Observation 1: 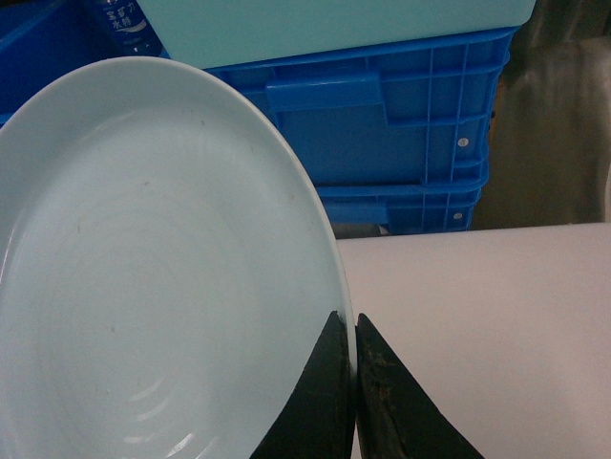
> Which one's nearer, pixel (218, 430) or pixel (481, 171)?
pixel (218, 430)
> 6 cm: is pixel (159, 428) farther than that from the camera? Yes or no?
yes
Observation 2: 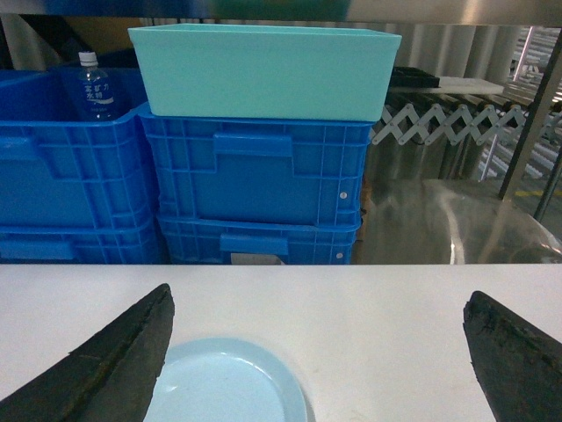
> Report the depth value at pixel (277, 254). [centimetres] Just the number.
55.4
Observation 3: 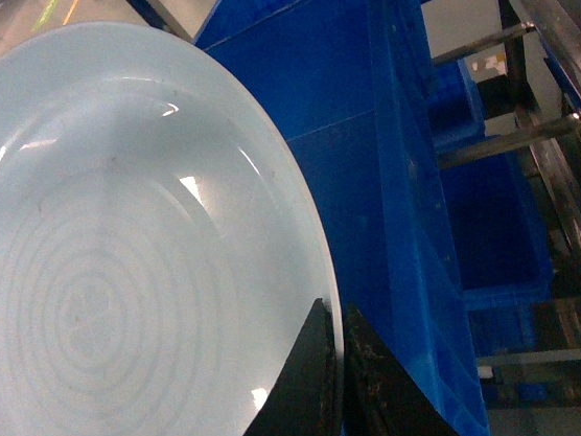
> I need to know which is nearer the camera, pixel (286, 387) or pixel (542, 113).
pixel (286, 387)
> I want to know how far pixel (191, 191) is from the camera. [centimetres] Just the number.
12.5
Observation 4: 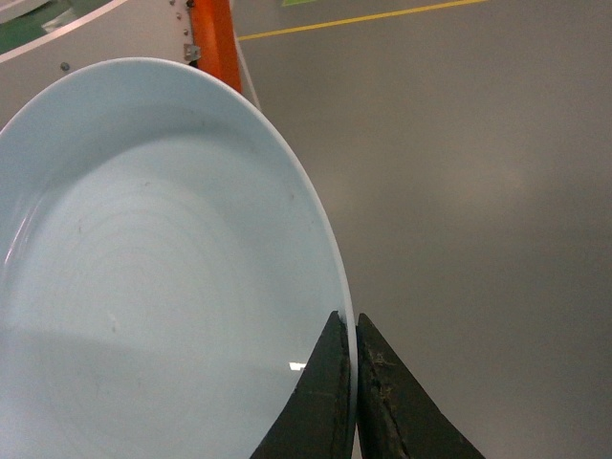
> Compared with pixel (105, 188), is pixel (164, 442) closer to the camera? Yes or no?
yes
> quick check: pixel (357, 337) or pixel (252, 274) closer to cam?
pixel (357, 337)
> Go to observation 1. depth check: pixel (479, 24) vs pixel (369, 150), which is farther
pixel (369, 150)
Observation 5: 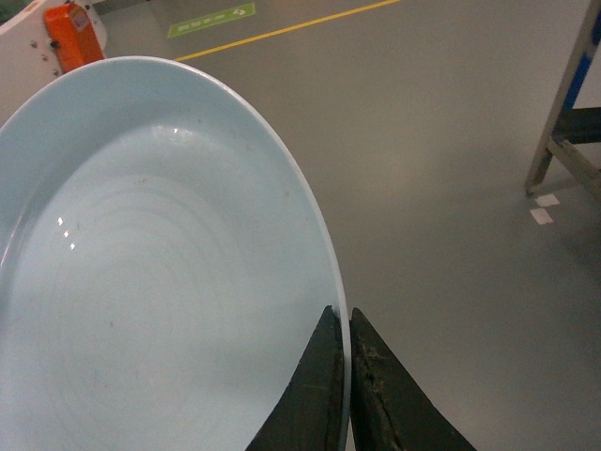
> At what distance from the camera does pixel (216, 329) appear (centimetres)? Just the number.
12.1
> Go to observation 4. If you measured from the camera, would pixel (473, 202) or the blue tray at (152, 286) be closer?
blue tray at (152, 286)
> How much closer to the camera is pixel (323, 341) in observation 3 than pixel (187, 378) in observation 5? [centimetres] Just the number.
4.4
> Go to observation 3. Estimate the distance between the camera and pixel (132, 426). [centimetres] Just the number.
12.4
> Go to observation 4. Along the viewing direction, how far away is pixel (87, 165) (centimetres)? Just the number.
15.4
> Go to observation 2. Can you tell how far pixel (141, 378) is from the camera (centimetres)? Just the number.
8.2
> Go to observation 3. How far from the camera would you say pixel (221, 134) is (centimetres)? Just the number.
11.8
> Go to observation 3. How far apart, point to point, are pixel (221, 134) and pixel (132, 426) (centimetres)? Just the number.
9.0
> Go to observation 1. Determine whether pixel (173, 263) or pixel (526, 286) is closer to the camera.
pixel (173, 263)
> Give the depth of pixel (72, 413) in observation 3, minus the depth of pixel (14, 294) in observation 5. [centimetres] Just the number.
-2.2
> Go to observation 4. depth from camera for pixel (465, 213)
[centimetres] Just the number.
138.9
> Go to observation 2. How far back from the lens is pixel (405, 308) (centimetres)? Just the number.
45.9
